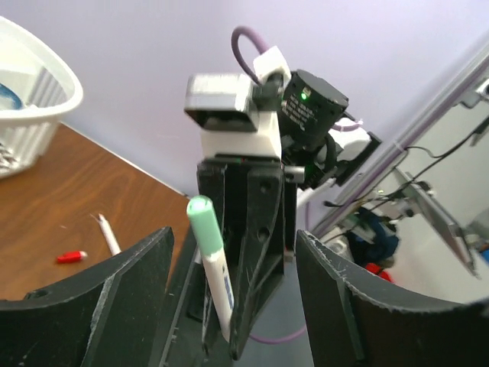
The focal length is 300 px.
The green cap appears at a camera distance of 5 inches.
